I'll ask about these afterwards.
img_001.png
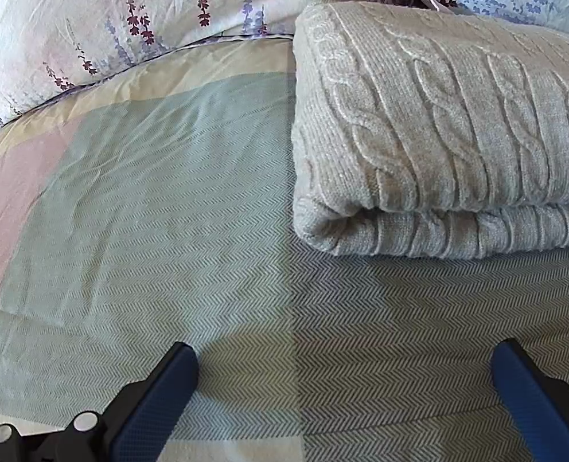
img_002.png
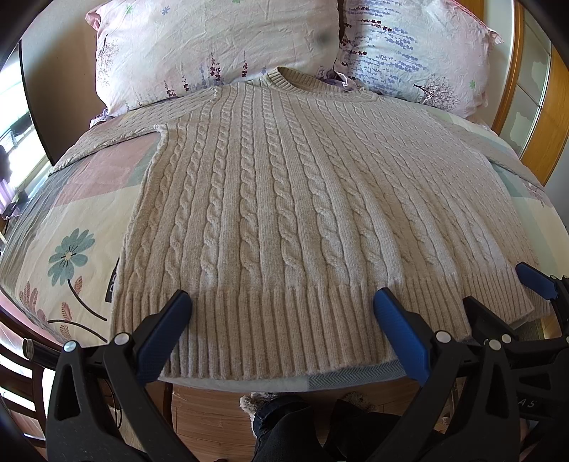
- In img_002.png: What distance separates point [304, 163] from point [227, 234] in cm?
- around 9.3 cm
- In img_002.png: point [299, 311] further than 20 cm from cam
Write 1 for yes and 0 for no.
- 0
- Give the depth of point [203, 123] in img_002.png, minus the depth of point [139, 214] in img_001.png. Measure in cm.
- 7.0 cm
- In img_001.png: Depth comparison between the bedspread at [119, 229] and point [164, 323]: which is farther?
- the bedspread at [119, 229]
